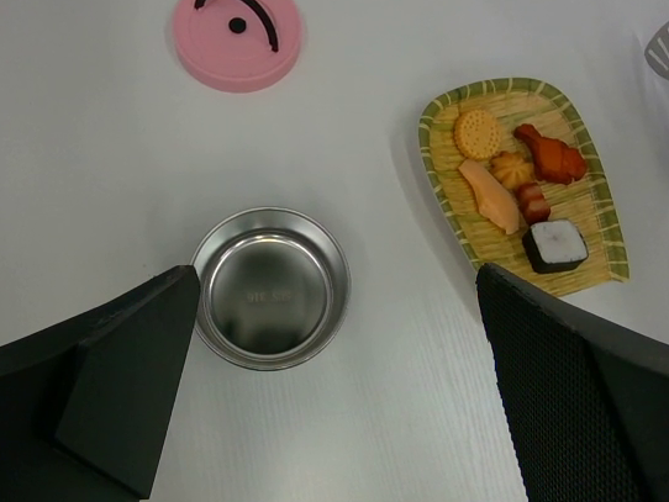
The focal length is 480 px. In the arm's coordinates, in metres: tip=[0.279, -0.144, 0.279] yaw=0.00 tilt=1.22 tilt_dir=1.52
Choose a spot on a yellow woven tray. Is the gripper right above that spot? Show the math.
Yellow woven tray: pixel (436, 127)
Going straight down, the gripper lands at: (295, 342)
Error right in the image: about 0.122 m
Error up in the image: about 0.190 m
Image right, in the arm's axes = (cos(yaw), sin(yaw)) = (cos(0.00), sin(0.00)) = (1.000, 0.000)
Image up, in the arm's axes = (-sin(yaw), cos(yaw)) = (0.000, 1.000)
Move = error right * image right + error up * image up = 0.122 * (1.000, 0.000) + 0.190 * (0.000, 1.000) = (0.122, 0.190) m
New position = tip + move = (0.279, -0.144) + (0.122, 0.190) = (0.401, 0.046) m
Length of the move = sqrt(0.122^2 + 0.190^2) = 0.226 m
Lined up (within 0.02 m)? 0.226 >= 0.02, so no
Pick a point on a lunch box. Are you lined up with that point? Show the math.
Lunch box: pixel (272, 289)
Going straight down, the gripper lands at: (295, 342)
Error right in the image: about -0.020 m
Error up in the image: about 0.042 m
Image right, in the arm's axes = (cos(yaw), sin(yaw)) = (cos(0.00), sin(0.00)) = (1.000, 0.000)
Image up, in the arm's axes = (-sin(yaw), cos(yaw)) = (0.000, 1.000)
Move = error right * image right + error up * image up = -0.020 * (1.000, 0.000) + 0.042 * (0.000, 1.000) = (-0.020, 0.042) m
New position = tip + move = (0.279, -0.144) + (-0.020, 0.042) = (0.259, -0.102) m
Length of the move = sqrt((-0.020)^2 + 0.042^2) = 0.047 m
Lined up (within 0.02 m)? 0.047 >= 0.02, so no
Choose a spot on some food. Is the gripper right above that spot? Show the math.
Food: pixel (516, 181)
Going straight down, the gripper lands at: (295, 342)
Error right in the image: about 0.200 m
Error up in the image: about 0.147 m
Image right, in the arm's axes = (cos(yaw), sin(yaw)) = (cos(0.00), sin(0.00)) = (1.000, 0.000)
Image up, in the arm's axes = (-sin(yaw), cos(yaw)) = (0.000, 1.000)
Move = error right * image right + error up * image up = 0.200 * (1.000, 0.000) + 0.147 * (0.000, 1.000) = (0.200, 0.147) m
New position = tip + move = (0.279, -0.144) + (0.200, 0.147) = (0.479, 0.003) m
Length of the move = sqrt(0.200^2 + 0.147^2) = 0.248 m
Lined up (within 0.02 m)? 0.248 >= 0.02, so no
